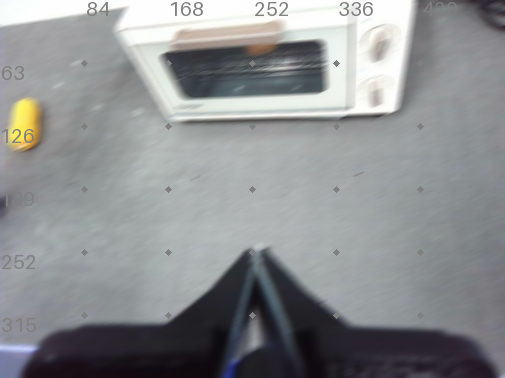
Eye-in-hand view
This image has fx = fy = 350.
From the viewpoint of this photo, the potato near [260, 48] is forty-six centimetres away.
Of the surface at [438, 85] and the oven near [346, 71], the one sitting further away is the surface at [438, 85].
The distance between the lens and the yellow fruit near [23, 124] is sixty-six centimetres.
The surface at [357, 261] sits forty-four centimetres from the camera.
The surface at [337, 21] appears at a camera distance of forty-one centimetres.
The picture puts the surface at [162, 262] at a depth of forty-nine centimetres.
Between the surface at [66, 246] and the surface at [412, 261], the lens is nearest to the surface at [412, 261].
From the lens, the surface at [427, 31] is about sixty-four centimetres away.
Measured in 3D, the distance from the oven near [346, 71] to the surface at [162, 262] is thirty-six centimetres.
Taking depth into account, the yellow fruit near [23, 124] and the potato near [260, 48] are forty-eight centimetres apart.
